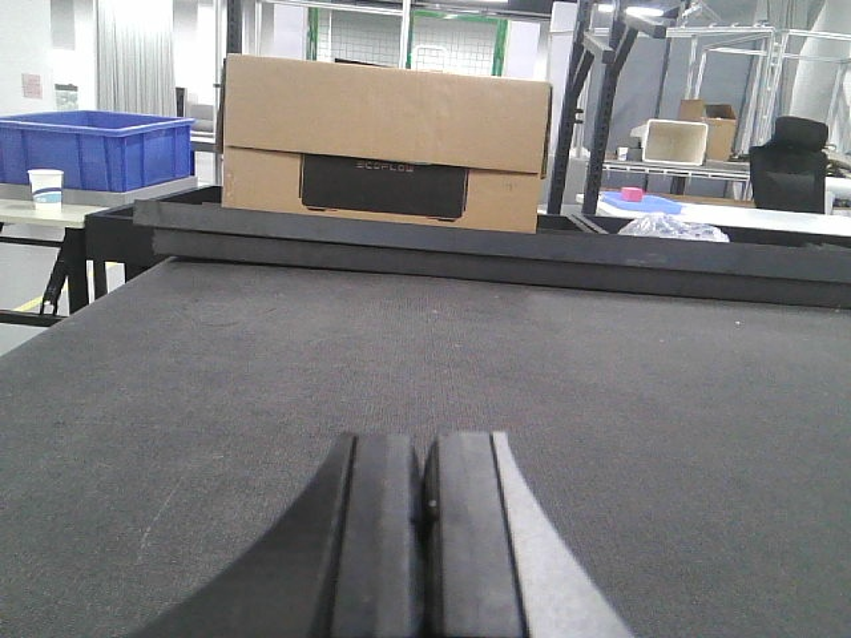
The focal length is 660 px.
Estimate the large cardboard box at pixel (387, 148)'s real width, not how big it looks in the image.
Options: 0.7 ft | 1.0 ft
0.7 ft
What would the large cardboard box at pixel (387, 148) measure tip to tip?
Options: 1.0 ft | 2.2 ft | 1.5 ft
1.5 ft
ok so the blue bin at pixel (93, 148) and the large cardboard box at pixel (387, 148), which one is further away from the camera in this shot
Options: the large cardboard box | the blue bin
the blue bin
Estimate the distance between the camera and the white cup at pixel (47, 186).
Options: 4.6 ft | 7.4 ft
4.6 ft
